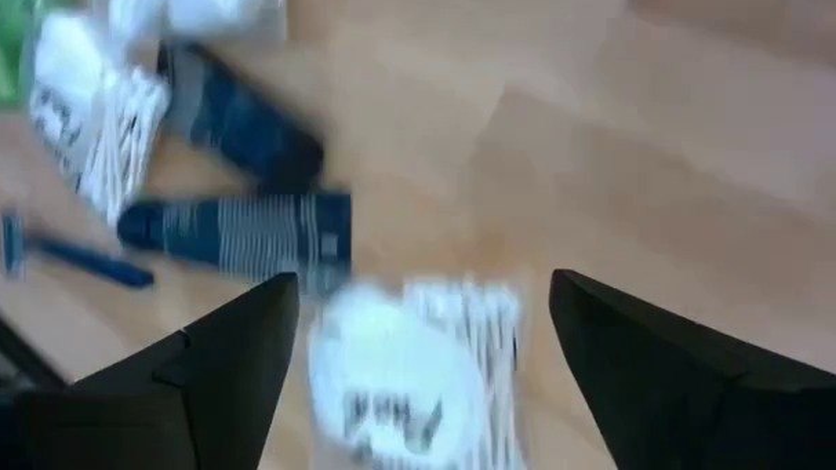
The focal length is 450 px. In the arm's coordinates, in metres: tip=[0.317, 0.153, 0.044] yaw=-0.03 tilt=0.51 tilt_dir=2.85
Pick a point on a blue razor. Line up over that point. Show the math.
Blue razor: pixel (18, 243)
Where the gripper would land: (494, 247)
Offset right in the picture ~ -0.295 m
Offset up in the picture ~ -0.036 m
Picture right, in the arm's axes = (cos(yaw), sin(yaw)) = (cos(-0.03), sin(-0.03)) = (1.000, -0.030)
Picture up, in the arm's axes = (-sin(yaw), cos(yaw)) = (0.030, 1.000)
Move = offset right * picture right + offset up * picture up = -0.295 * (1.000, -0.030) + (-0.036) * (0.030, 1.000) = (-0.296, -0.027) m
Goal = tip + move = (0.317, 0.153) + (-0.296, -0.027) = (0.021, 0.126) m
Length of the move = sqrt((-0.296)**2 + (-0.027)**2) = 0.297 m
Lined up to begin with (within 0.02 m)? 0.297 >= 0.02, so no
